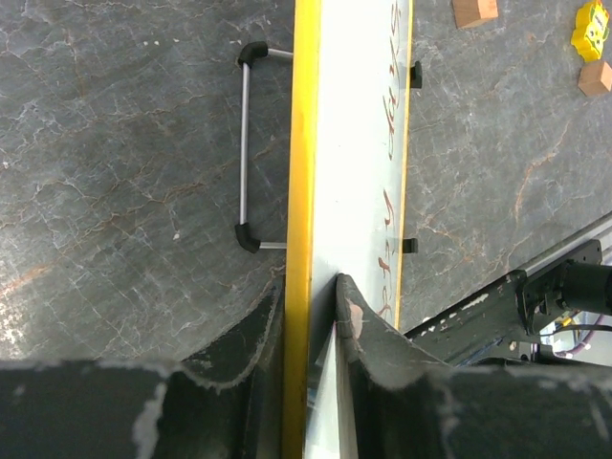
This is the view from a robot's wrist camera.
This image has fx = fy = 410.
Seen from the camera, which is farther off, the spot at pixel (x=55, y=102) or the spot at pixel (x=512, y=236)?
Options: the spot at pixel (x=55, y=102) | the spot at pixel (x=512, y=236)
Answer:
the spot at pixel (x=512, y=236)
What's the camera's distance to the spot at pixel (x=316, y=49)?
Options: 11.0 cm | 15.7 cm | 22.4 cm
Answer:
11.0 cm
What depth would a depth sensor at the camera report for the spot at pixel (x=452, y=205)?
Options: 29.5 cm | 43.5 cm
Answer:
43.5 cm
